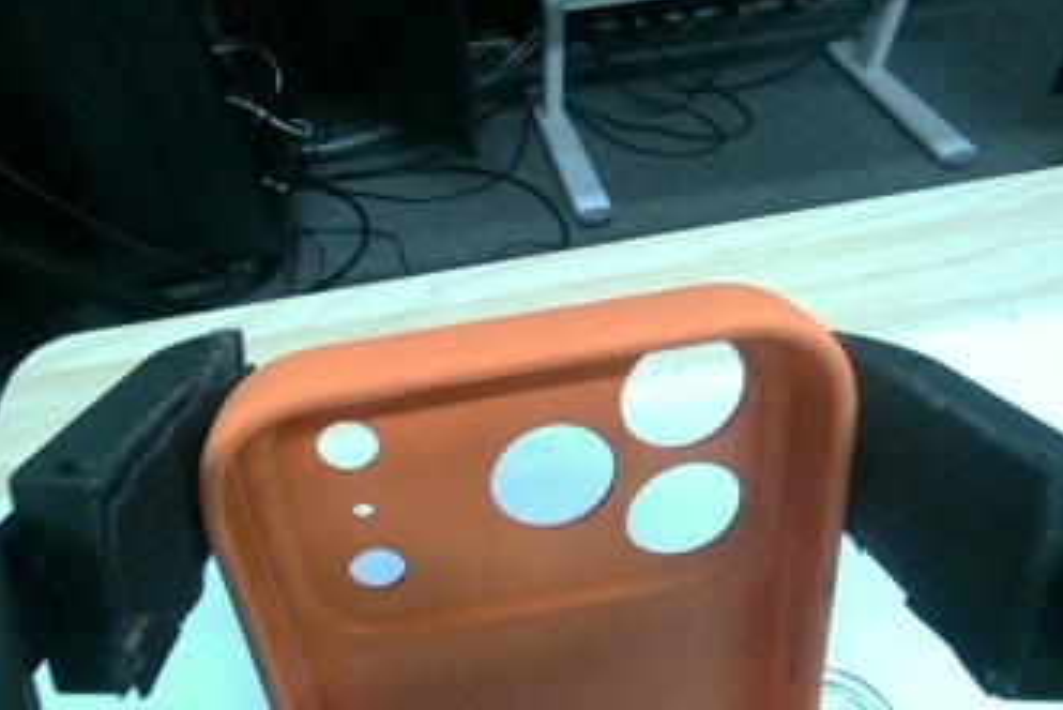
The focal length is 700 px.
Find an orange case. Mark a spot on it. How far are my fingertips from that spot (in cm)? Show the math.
Where the fingertips would meet: at (528, 371), depth ≈ 11.4 cm
Orange case: at (537, 618), depth ≈ 8.9 cm
Ahead = object depth − fingertip depth = 8.9 − 11.4 = -2.5 cm
Right of the fingertips ≈ -0.1 cm
Down from the fingertips ≈ 3.0 cm
Distance = √(ahead² + right² + down²) = √((-2.5)² + (-0.1)² + 3.0²) = 3.9 cm
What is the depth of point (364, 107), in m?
1.43
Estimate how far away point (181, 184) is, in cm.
111.7
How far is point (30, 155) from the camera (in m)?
1.04
